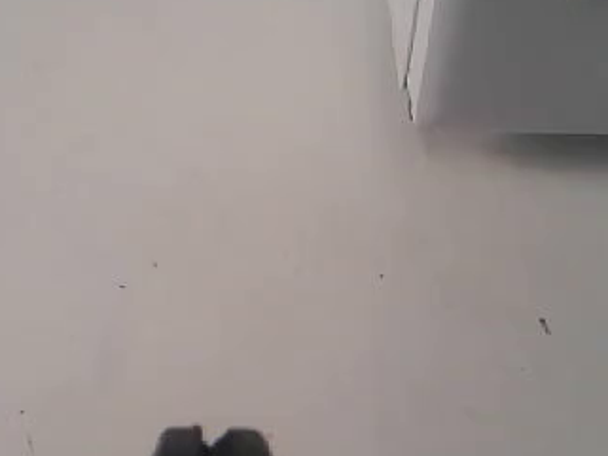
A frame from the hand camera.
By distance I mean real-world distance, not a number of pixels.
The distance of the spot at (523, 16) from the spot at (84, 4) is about 24.3 cm.
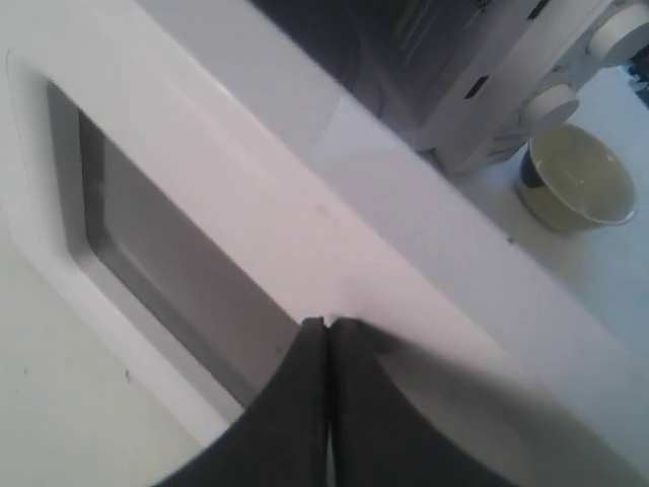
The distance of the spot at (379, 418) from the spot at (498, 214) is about 46.4 cm.
